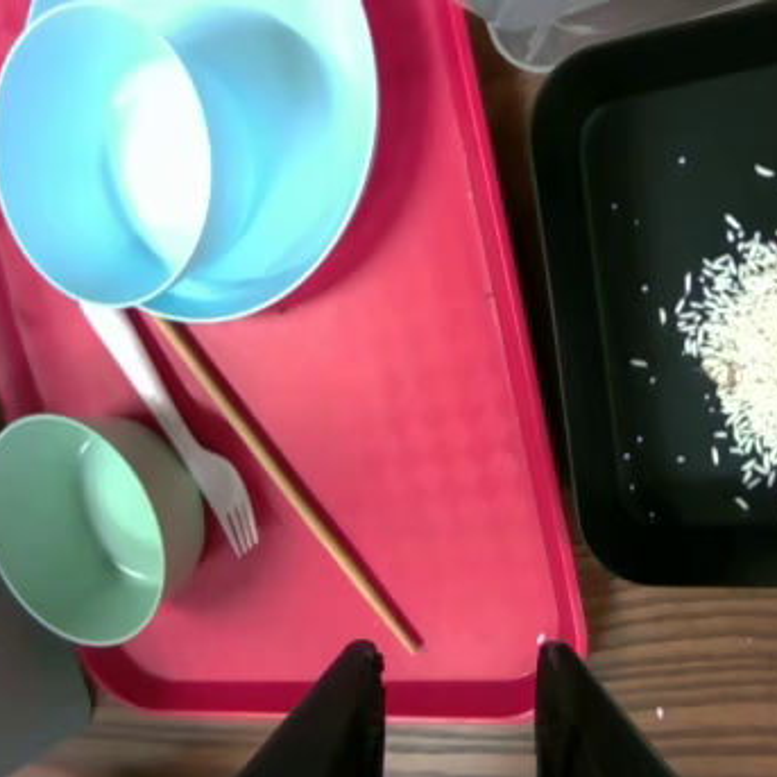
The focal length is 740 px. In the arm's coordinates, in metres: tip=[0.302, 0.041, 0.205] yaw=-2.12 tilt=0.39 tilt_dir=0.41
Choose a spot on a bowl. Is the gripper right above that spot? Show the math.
Bowl: at (89, 490)
Where the gripper would land: (633, 390)
Offset right in the picture ≈ -0.292 m
Offset up in the picture ≈ -0.077 m
Picture right, in the arm's axes = (cos(yaw), sin(yaw)) = (cos(-2.12), sin(-2.12)) = (-0.522, -0.853)
Picture up, in the arm's axes = (-sin(yaw), cos(yaw)) = (0.853, -0.522)
Move = offset right × picture right + offset up × picture up = -0.292 × (-0.522, -0.853) + (-0.077) × (0.853, -0.522) = (0.087, 0.289) m
Goal = tip + move = (0.302, 0.041) + (0.087, 0.289) = (0.389, 0.330) m
Distance to move = √(0.087² + 0.289²) = 0.302 m
Lined up (within 0.02 m)? 0.302 ≥ 0.02, so no
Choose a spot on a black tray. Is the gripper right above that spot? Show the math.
Black tray: at (714, 91)
Where the gripper would land: (633, 390)
Offset right in the picture ≈ 0.023 m
Offset up in the picture ≈ 0.110 m
Picture right, in the arm's axes = (cos(yaw), sin(yaw)) = (cos(-2.12), sin(-2.12)) = (-0.522, -0.853)
Picture up, in the arm's axes = (-sin(yaw), cos(yaw)) = (0.853, -0.522)
Move = offset right × picture right + offset up × picture up = 0.023 × (-0.522, -0.853) + 0.110 × (0.853, -0.522) = (0.082, -0.077) m
Goal = tip + move = (0.302, 0.041) + (0.082, -0.077) = (0.384, -0.036) m
Distance to move = √(0.082² + (-0.077)²) = 0.112 m
Lined up (within 0.02 m)? 0.112 ≥ 0.02, so no
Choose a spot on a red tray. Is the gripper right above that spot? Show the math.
Red tray: at (406, 429)
Where the gripper would land: (633, 390)
Offset right in the picture ≈ -0.098 m
Offset up in the picture ≈ -0.025 m
Picture right, in the arm's axes = (cos(yaw), sin(yaw)) = (cos(-2.12), sin(-2.12)) = (-0.522, -0.853)
Picture up, in the arm's axes = (-sin(yaw), cos(yaw)) = (0.853, -0.522)
Move = offset right × picture right + offset up × picture up = -0.098 × (-0.522, -0.853) + (-0.025) × (0.853, -0.522) = (0.030, 0.097) m
Goal = tip + move = (0.302, 0.041) + (0.030, 0.097) = (0.332, 0.138) m
Distance to move = √(0.030² + 0.097²) = 0.102 m
Lined up (within 0.02 m)? 0.102 ≥ 0.02, so no
